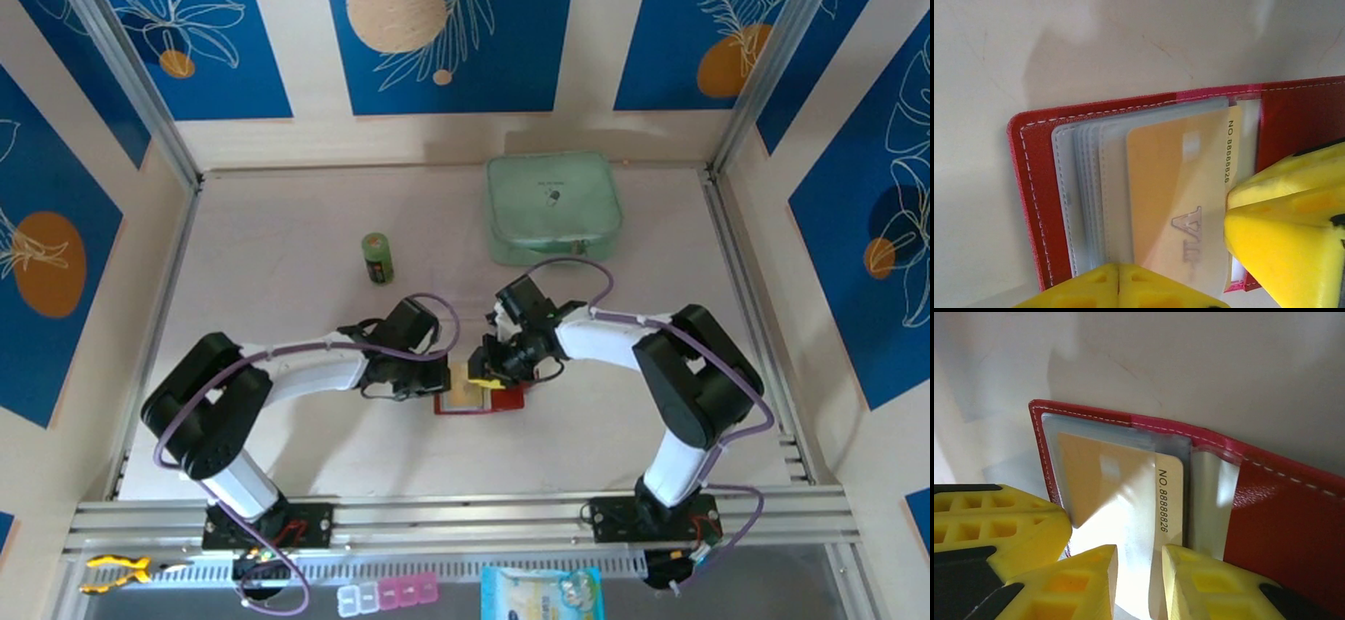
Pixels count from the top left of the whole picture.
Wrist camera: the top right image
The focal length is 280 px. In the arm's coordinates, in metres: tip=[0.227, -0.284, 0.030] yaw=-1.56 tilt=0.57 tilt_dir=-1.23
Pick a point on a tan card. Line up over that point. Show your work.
Tan card: at (1172, 195)
Spot straight below the gripper: (1099, 258)
Offset right in the picture ≈ 0.023 m
Offset up in the picture ≈ 0.024 m
Picture right, in the arm's axes = (cos(yaw), sin(yaw)) = (cos(-1.56), sin(-1.56)) = (0.011, -1.000)
Picture up, in the arm's axes = (-sin(yaw), cos(yaw)) = (1.000, 0.011)
Move = offset right * picture right + offset up * picture up = 0.023 * (0.011, -1.000) + 0.024 * (1.000, 0.011) = (0.024, -0.023) m
Goal = tip + move = (0.227, -0.284) + (0.024, -0.023) = (0.251, -0.307) m
Length of the move = sqrt(0.024^2 + (-0.023)^2) = 0.033 m
Lined up before moving (within 0.02 m)? 0.033 >= 0.02, so no
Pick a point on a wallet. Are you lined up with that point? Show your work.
Wallet: at (1031, 216)
Spot straight below the gripper: (1099, 258)
Offset right in the picture ≈ -0.024 m
Offset up in the picture ≈ 0.024 m
Picture right, in the arm's axes = (cos(yaw), sin(yaw)) = (cos(-1.56), sin(-1.56)) = (0.011, -1.000)
Picture up, in the arm's axes = (-sin(yaw), cos(yaw)) = (1.000, 0.011)
Move = offset right * picture right + offset up * picture up = -0.024 * (0.011, -1.000) + 0.024 * (1.000, 0.011) = (0.024, 0.024) m
Goal = tip + move = (0.227, -0.284) + (0.024, 0.024) = (0.251, -0.260) m
Length of the move = sqrt(0.024^2 + 0.024^2) = 0.034 m
Lined up (within 0.02 m)? 0.034 >= 0.02, so no
